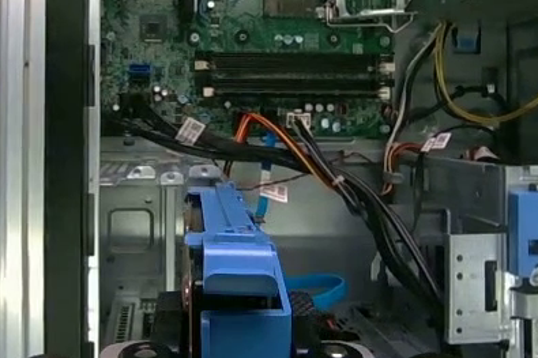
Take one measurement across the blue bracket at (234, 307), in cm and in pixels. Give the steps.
Physical size ≈ 2.0 cm
Edge pixels: (204, 310), (288, 302)
Apparent size = √((288 − 204)² + (310 − 302)²) = 84 px
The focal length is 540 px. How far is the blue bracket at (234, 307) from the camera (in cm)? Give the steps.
Distance from the camera = focal length × physical size ÷ apparent size = 540 × 2.0 ÷ 84 = 12.9 cm
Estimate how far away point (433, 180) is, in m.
0.376
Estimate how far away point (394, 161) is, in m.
0.423
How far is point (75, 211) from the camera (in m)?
0.269
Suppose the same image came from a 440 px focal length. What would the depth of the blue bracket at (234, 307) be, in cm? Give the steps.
Distance from the camera = focal length × physical size ÷ apparent size = 440 × 2.0 ÷ 84 = 10.5 cm
